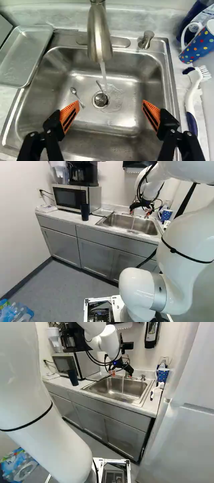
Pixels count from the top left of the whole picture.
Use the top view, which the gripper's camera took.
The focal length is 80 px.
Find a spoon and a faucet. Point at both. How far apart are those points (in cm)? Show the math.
Spoon: pixel (74, 91), depth ≈ 52.3 cm
Faucet: pixel (99, 37), depth ≈ 14.3 cm
Difference in the image plane ≈ 25.4 cm
Depth difference = 52.3 − 14.3 = 38.0 cm
Straight-line distance = √(difference in the image plane² + depth difference²) = √(25.4² + 38.0²) = 45.7 cm
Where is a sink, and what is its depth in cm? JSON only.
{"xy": [107, 142], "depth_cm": 35.7}
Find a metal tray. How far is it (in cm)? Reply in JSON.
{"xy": [23, 55], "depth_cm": 37.1}
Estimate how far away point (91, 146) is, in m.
0.32
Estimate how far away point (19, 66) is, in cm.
35.2
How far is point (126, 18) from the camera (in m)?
0.35
